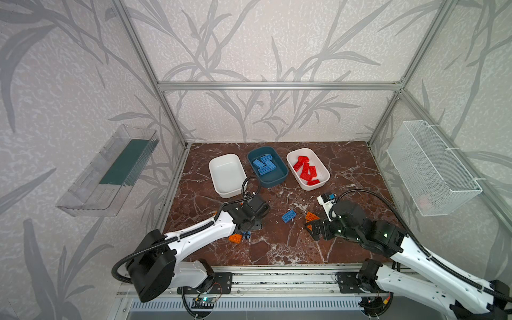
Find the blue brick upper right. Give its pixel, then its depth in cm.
(257, 162), 110.6 cm
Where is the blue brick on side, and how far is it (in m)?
(268, 157), 1.128 m
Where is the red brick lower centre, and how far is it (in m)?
(304, 175), 1.055 m
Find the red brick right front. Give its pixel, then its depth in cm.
(298, 165), 109.5 cm
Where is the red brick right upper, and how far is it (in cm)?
(313, 172), 107.0 cm
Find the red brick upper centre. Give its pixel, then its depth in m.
(301, 159), 1.096 m
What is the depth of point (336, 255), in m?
0.818
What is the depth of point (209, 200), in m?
0.984
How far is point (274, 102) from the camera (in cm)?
105.7
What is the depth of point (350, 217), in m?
0.537
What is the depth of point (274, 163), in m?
1.103
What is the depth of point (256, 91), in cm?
100.5
